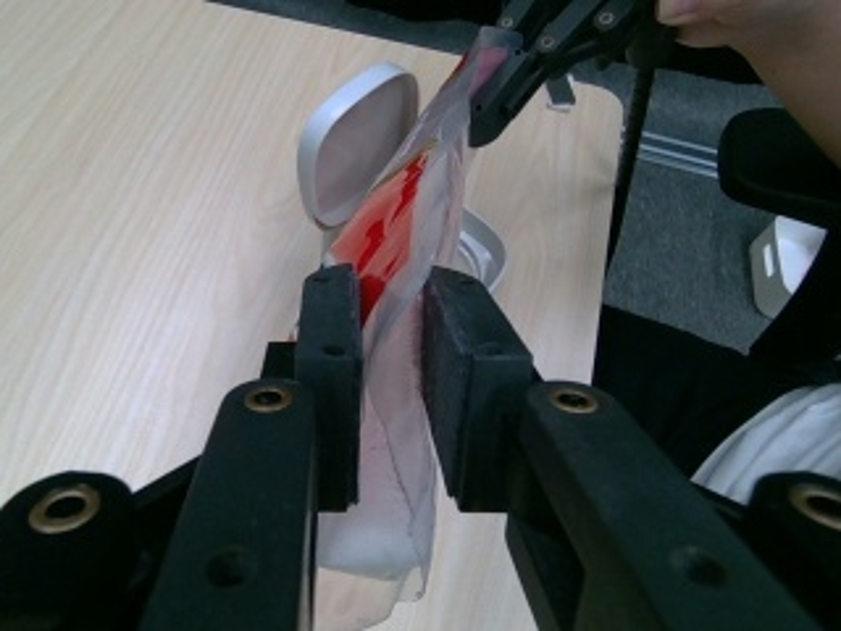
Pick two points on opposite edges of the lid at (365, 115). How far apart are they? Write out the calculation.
Actual size ~ 7.5 cm
Edge pixels: (306, 204), (398, 66)
Apparent size = sqrt((398 - 306)**2 + (204 - 66)**2) = 166 px
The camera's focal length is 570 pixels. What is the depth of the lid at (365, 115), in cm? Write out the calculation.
Depth = focal length * actual size / apparent size = 570 * 7.5 / 166 = 25.8 cm
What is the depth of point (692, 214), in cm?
118.3
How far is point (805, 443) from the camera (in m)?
0.390
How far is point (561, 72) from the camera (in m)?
0.260
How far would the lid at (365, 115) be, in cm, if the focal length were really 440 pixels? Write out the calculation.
Depth = focal length * actual size / apparent size = 440 * 7.5 / 166 = 19.9 cm
